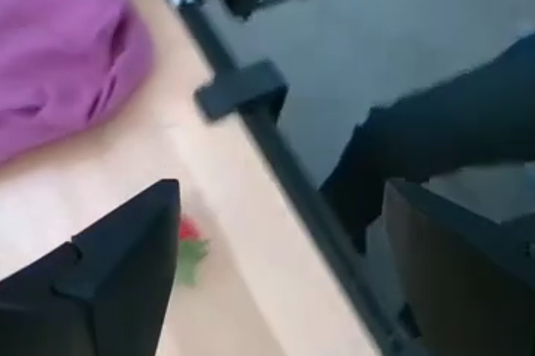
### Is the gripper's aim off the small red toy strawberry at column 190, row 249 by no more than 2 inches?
no

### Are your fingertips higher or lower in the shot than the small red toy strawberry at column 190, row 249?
higher

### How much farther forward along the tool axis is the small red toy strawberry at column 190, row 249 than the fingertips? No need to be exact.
5 inches

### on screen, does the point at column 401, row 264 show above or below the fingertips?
below

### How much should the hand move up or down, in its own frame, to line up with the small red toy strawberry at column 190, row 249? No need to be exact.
down 4 inches

